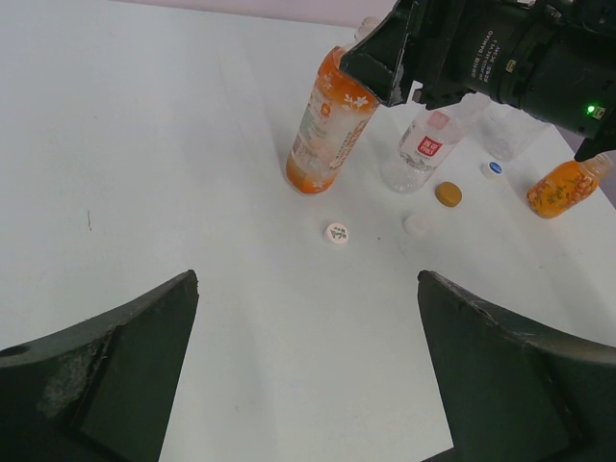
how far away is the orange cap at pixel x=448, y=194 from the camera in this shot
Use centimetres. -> 55.7 centimetres.
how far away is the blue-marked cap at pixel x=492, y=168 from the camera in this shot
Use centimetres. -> 61.8 centimetres.
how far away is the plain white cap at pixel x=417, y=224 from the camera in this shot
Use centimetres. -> 51.3 centimetres.
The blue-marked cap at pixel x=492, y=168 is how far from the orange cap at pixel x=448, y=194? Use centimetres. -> 12.4 centimetres.
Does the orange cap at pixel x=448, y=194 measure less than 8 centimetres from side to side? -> Yes.
